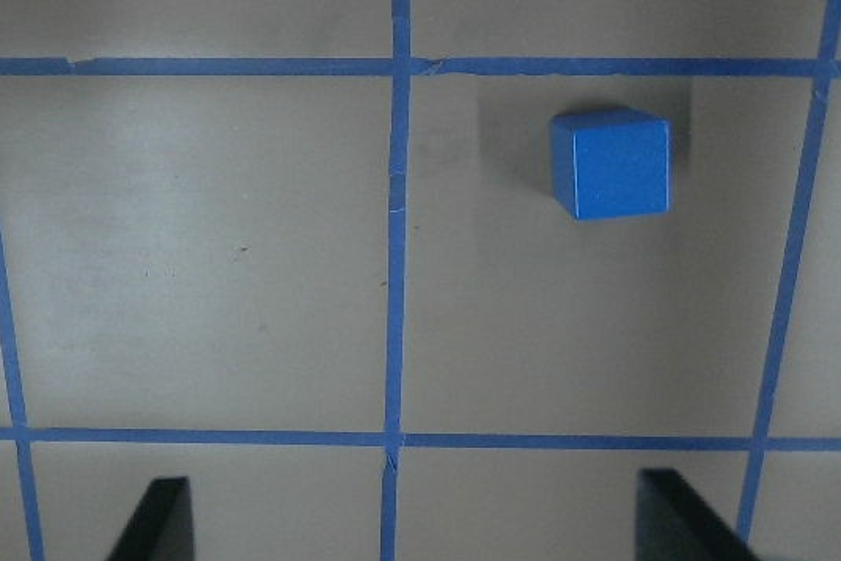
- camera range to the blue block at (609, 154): 37.4 centimeters
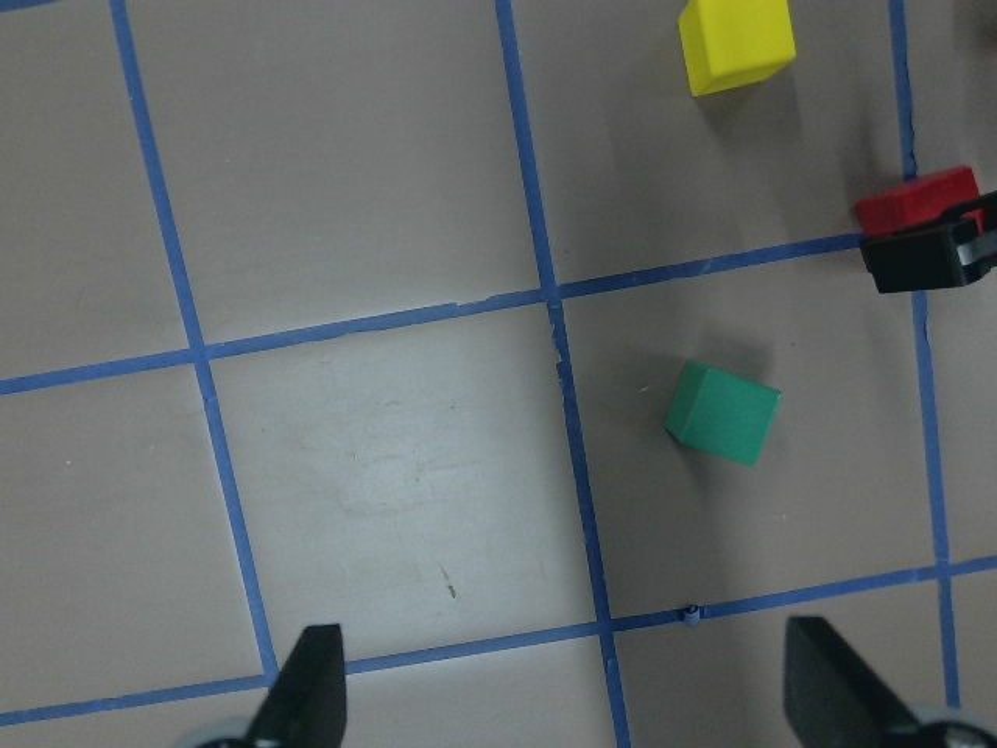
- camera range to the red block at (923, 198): 42.3 centimeters
